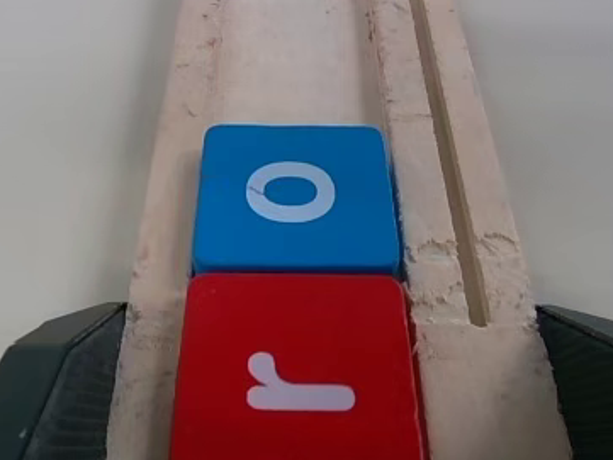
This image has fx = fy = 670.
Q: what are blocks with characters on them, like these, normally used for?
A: they're usually used for play or for learning letters and numbers.
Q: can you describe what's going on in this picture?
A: a blue block and a red block, each with a white character on top, sit end to end in a channel in a pale, rough-edged piece that looks like wood. a narrow groove runs alongside them on the right, and the surface underneath is a plain light grey. dark gripper fingers show at the left and right edges.
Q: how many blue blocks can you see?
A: just one
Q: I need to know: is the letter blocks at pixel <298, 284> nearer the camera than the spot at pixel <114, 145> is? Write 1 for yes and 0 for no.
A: 1
